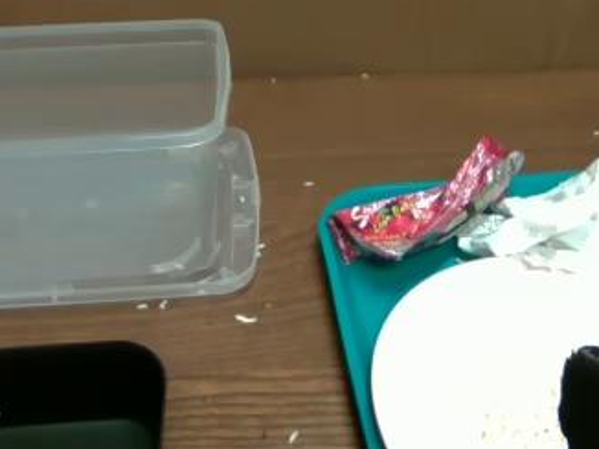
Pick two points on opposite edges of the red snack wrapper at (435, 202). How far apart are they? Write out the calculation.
Real size ≈ 13.5 cm
Edges: (340, 252), (523, 158)
Size in pixels = √((523 − 340)² + (252 − 158)²) = 206 px
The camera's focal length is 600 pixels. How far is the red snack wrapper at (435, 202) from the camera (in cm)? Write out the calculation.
Depth = focal length × real size ÷ size in pixels = 600 × 13.5 ÷ 206 = 39.3 cm
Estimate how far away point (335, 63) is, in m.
0.616
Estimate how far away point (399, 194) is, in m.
0.411
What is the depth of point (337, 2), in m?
0.583
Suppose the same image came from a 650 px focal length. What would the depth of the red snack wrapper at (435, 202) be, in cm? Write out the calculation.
Depth = focal length × real size ÷ size in pixels = 650 × 13.5 ÷ 206 = 42.6 cm
